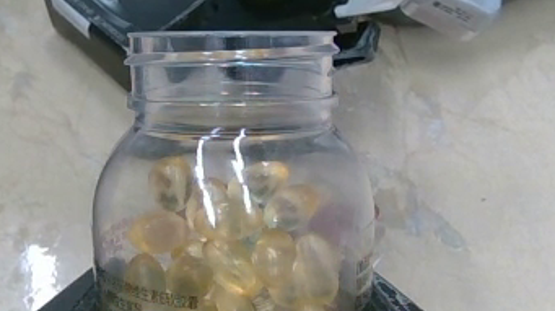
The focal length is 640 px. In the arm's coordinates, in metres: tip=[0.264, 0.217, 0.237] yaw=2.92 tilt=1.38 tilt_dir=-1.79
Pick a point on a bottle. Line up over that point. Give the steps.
Bottle: pixel (235, 207)
Going straight down, the gripper lands at: (236, 279)
Offset right in the picture ≈ -0.001 m
Offset up in the picture ≈ -0.009 m, after correcting for the viewing angle (in raw pixels, the point is above the landing spot)
Picture right, in the arm's axes = (cos(yaw), sin(yaw)) = (cos(2.92), sin(2.92)) = (-0.976, 0.220)
Picture up, in the arm's axes = (-sin(yaw), cos(yaw)) = (-0.220, -0.976)
Move = offset right × picture right + offset up × picture up = -0.001 × (-0.976, 0.220) + (-0.009) × (-0.220, -0.976) = (0.003, 0.009) m
Target = tip + move = (0.264, 0.217) + (0.003, 0.009) = (0.267, 0.226) m
Distance to move = √(0.003² + 0.009²) = 0.009 m
Lined up before moving (within 0.02 m)? 0.009 < 0.02, so yes
